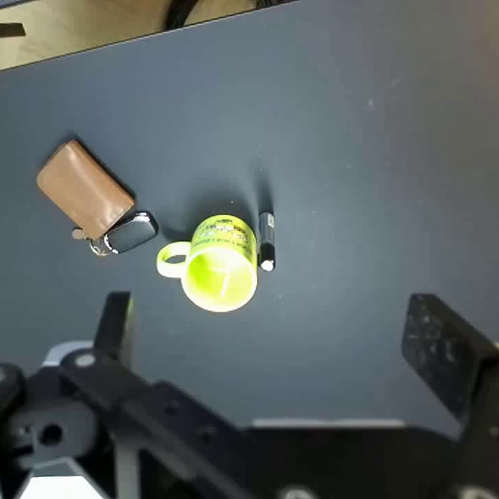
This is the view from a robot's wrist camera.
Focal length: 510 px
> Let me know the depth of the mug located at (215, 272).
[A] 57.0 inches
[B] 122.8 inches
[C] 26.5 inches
C
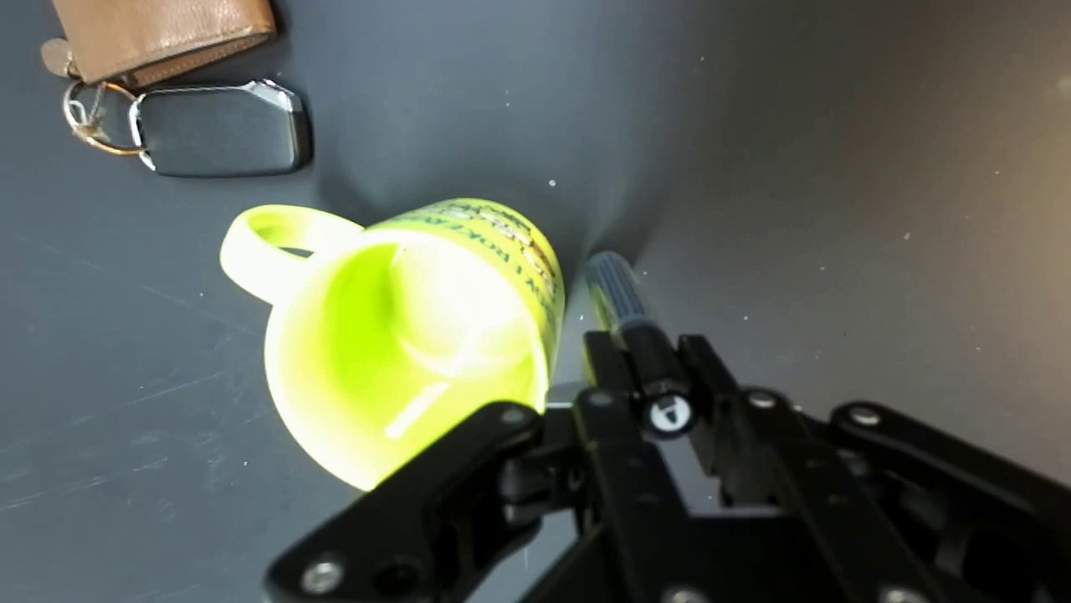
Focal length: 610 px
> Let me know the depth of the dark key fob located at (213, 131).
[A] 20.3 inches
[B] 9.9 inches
B
